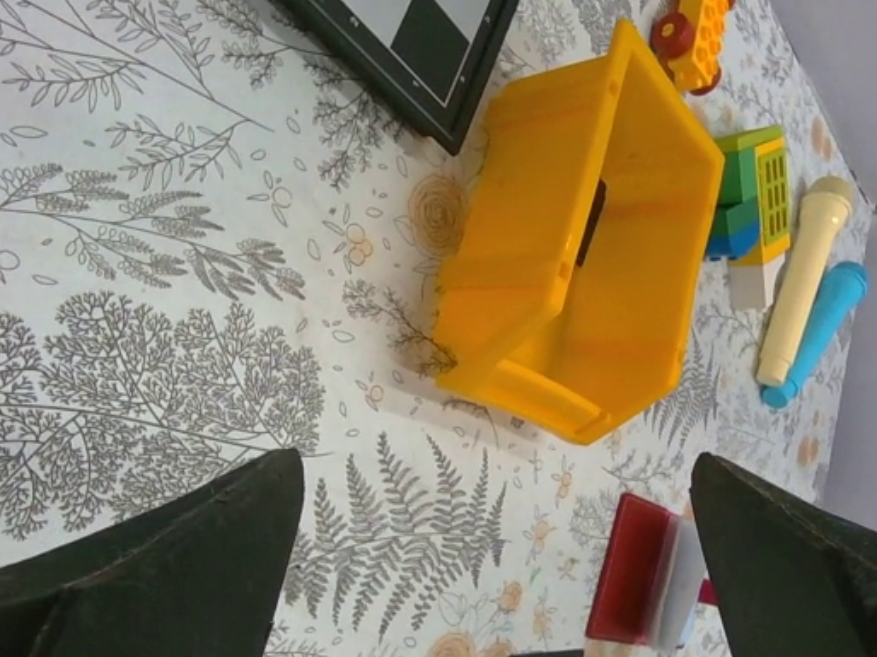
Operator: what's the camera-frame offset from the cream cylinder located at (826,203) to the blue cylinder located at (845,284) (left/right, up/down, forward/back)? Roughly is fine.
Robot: Right 5 cm / down 7 cm / forward 6 cm.
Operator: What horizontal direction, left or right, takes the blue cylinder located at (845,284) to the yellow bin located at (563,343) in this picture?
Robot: Left.
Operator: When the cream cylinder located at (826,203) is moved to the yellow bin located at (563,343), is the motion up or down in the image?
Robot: Down.
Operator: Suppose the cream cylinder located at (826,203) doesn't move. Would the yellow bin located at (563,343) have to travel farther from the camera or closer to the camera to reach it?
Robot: Farther.
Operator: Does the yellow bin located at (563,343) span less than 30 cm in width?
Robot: Yes.
